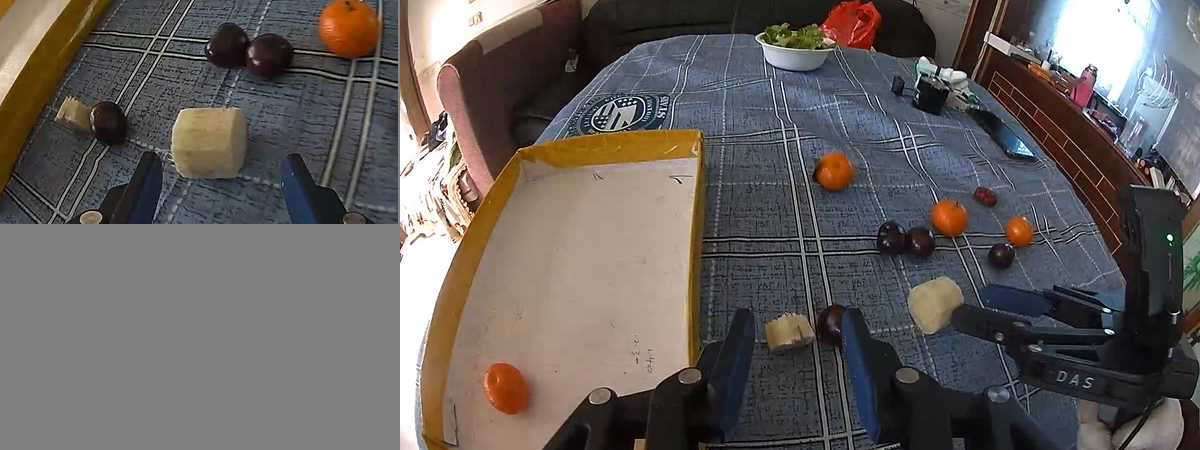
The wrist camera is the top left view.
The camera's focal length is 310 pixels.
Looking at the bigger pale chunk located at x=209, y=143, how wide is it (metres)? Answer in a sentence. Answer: A gripper closing on the bigger pale chunk located at x=209, y=143 needs an opening of about 0.038 metres.
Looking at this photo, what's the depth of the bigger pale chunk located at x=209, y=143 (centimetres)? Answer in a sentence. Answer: The bigger pale chunk located at x=209, y=143 has a depth from the camera of 14.4 centimetres.
